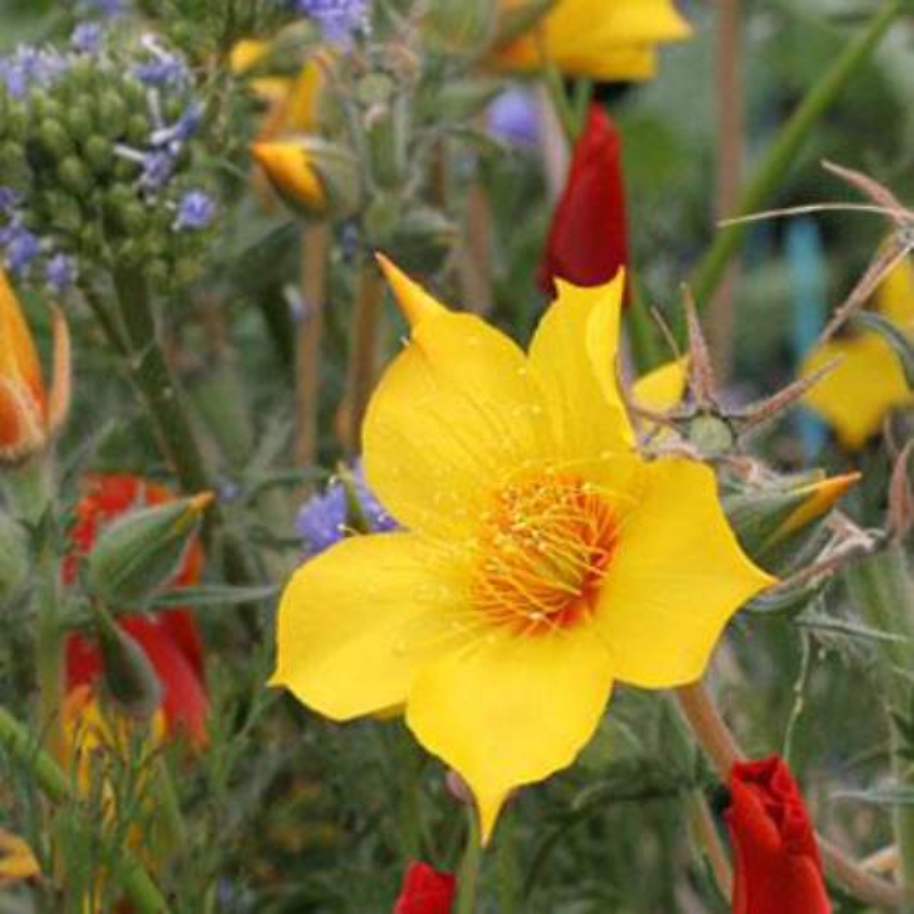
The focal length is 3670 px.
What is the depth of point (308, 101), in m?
0.522
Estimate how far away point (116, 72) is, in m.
0.461
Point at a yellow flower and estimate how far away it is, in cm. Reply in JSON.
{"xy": [509, 552], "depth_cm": 40.4}
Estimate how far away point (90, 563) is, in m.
0.433
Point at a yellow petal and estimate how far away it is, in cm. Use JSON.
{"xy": [673, 578], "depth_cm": 38.2}
